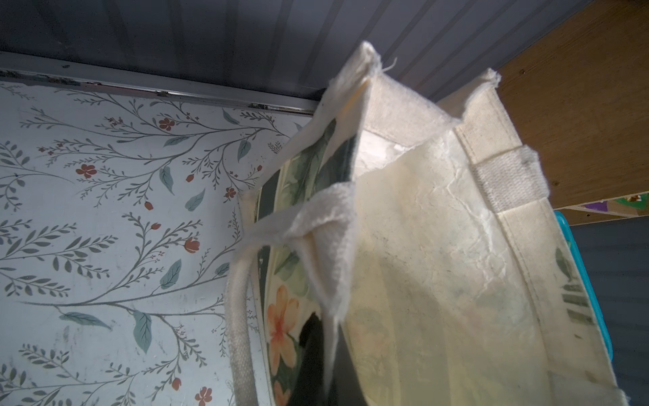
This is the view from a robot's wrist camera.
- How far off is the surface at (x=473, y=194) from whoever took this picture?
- 0.181 m
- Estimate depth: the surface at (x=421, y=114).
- 0.129 m
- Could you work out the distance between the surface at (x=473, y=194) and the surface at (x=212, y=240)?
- 0.278 m
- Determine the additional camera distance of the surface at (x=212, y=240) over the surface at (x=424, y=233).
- 0.077 m
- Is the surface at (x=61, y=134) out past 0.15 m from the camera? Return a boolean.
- true
